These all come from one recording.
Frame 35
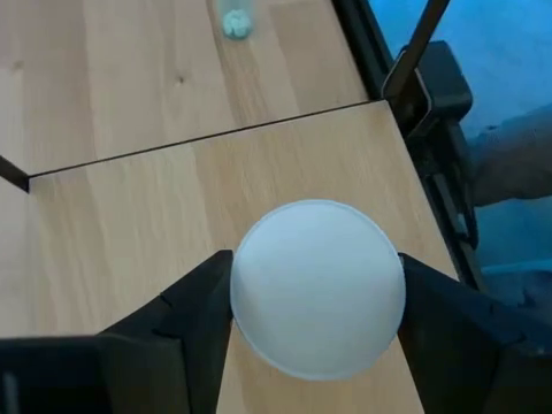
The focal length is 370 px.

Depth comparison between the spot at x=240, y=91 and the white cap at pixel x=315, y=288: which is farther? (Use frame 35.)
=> The spot at x=240, y=91.
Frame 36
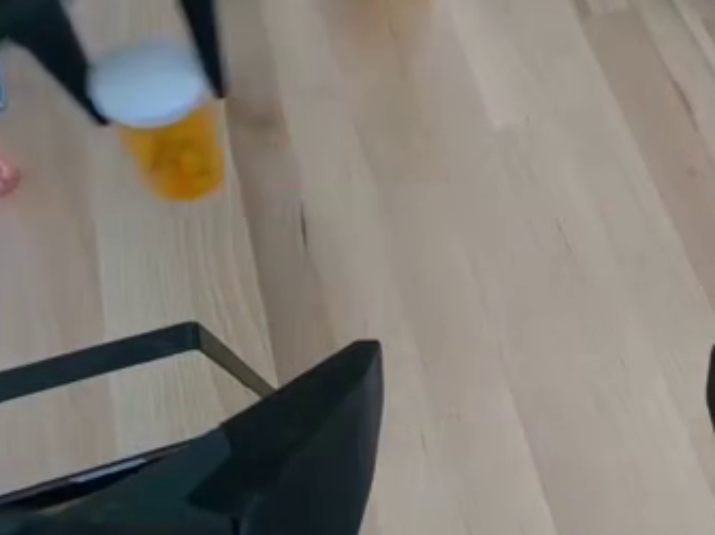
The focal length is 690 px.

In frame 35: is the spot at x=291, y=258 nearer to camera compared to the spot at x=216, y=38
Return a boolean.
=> True
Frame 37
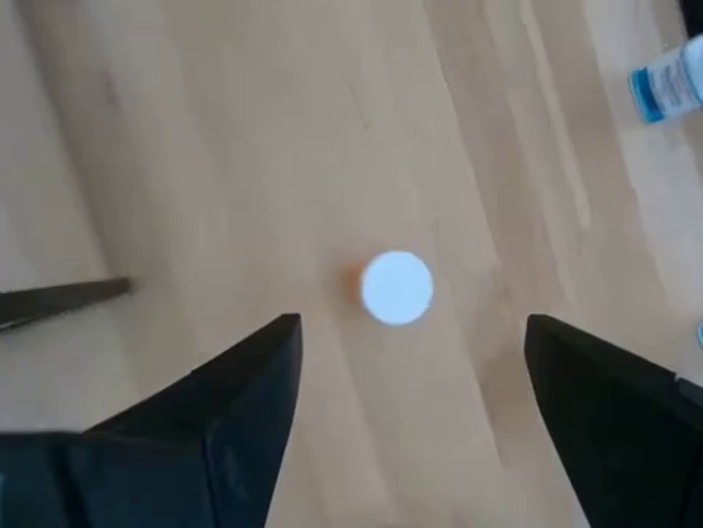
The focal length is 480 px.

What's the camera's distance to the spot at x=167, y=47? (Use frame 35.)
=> Roughly 0.281 m.
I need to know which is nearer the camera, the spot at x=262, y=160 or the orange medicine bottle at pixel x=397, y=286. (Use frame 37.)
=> The orange medicine bottle at pixel x=397, y=286.
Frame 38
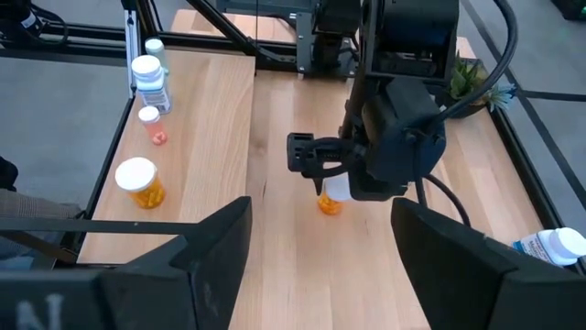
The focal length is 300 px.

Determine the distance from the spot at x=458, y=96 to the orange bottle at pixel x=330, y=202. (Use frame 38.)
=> Roughly 0.337 m.
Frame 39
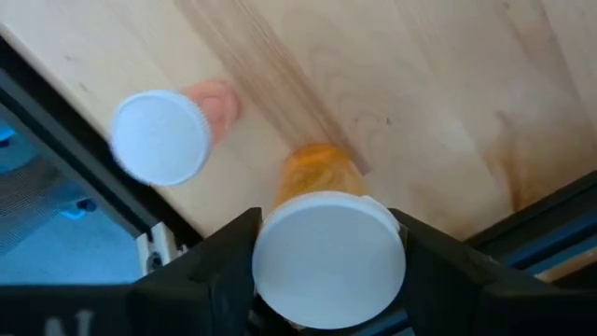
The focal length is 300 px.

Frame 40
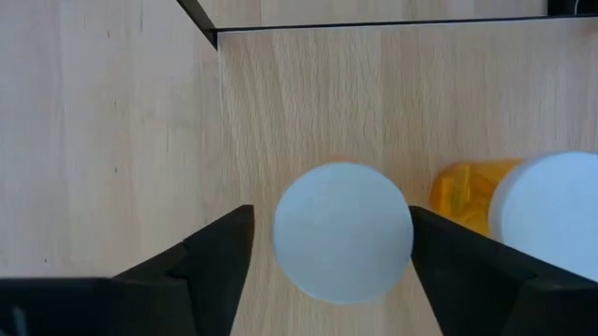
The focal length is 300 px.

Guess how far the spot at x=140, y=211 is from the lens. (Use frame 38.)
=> Roughly 0.396 m.
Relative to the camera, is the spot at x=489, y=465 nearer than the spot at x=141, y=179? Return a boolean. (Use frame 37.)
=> False
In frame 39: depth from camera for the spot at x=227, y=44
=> Roughly 0.128 m.
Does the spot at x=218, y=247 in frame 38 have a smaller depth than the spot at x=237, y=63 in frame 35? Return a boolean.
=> True
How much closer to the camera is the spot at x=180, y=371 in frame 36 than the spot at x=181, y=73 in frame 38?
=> 0.147 m.
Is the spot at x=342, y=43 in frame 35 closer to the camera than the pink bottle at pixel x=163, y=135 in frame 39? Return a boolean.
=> False
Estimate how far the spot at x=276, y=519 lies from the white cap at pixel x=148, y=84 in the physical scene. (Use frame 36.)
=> Roughly 0.261 m.
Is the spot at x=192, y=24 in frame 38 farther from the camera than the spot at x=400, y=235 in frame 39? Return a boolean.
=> True
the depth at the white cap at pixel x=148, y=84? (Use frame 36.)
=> Roughly 0.297 m.
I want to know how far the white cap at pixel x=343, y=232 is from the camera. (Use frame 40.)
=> Roughly 0.087 m.
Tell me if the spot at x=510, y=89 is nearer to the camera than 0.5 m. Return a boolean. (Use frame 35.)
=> False
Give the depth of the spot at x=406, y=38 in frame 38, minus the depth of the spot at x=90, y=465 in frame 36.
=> -0.127 m.
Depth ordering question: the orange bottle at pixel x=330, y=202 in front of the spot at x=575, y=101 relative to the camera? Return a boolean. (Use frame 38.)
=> True
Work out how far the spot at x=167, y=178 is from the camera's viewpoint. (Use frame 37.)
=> Roughly 0.326 m.
